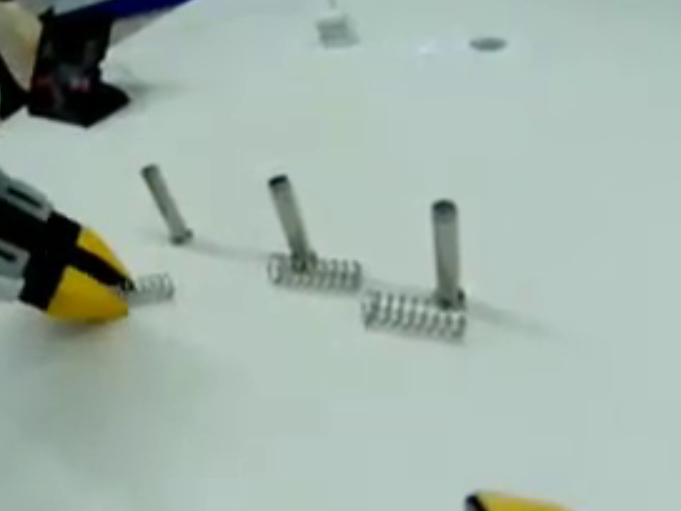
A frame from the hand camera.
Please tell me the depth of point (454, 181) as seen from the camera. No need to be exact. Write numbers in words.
Thirty-three centimetres
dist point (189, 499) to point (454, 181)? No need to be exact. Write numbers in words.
Twenty-four centimetres
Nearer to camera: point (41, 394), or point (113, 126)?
Point (41, 394)
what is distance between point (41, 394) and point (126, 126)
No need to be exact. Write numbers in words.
Thirty-five centimetres
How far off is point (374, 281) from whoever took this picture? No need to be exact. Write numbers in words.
Twenty-eight centimetres
